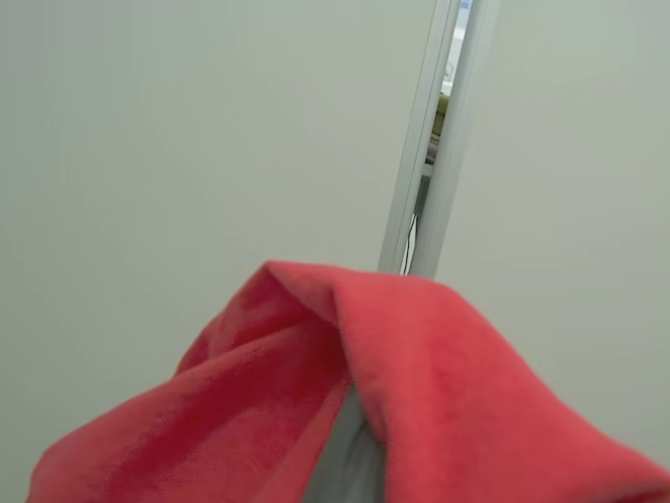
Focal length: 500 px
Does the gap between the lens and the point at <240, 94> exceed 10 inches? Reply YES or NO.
YES

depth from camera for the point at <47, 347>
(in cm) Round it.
64 centimetres

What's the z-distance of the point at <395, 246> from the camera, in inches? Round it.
25 inches

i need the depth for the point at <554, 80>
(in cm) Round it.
62 centimetres

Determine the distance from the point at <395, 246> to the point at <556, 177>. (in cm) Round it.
24 centimetres

